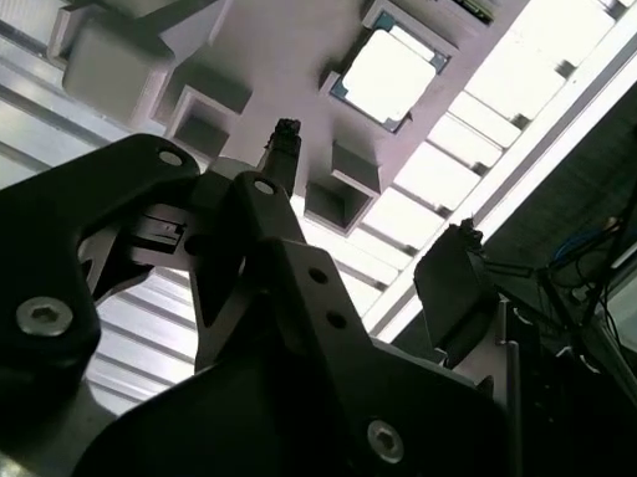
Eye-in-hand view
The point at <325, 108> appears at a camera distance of 31 centimeters.
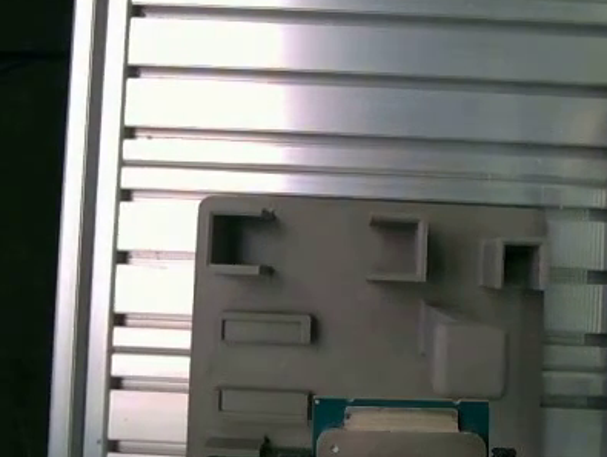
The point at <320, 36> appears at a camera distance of 40 centimeters.
